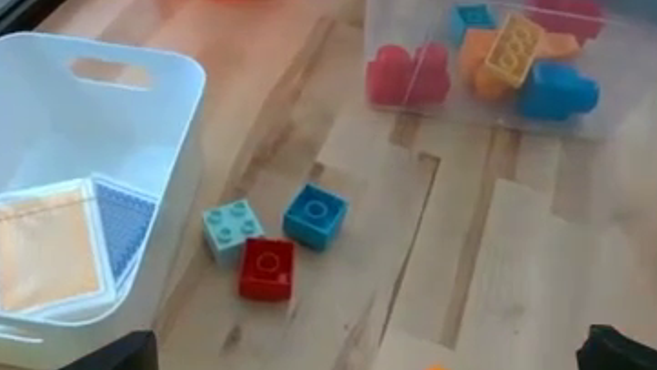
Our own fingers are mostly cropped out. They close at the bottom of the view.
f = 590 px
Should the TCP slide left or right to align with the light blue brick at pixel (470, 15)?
right
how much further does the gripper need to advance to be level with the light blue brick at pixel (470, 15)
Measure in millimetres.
335
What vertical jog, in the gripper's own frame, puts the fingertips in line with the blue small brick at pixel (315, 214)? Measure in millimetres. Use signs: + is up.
-55
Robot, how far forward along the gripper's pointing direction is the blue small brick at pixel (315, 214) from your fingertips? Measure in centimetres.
27.6
